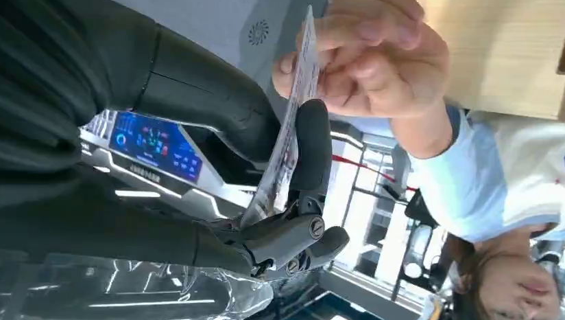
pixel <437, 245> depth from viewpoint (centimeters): 161.4
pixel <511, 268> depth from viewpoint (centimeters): 58.7
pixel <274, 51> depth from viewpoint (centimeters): 104.9
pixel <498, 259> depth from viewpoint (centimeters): 60.7
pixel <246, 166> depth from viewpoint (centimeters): 99.1
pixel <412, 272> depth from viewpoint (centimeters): 159.9
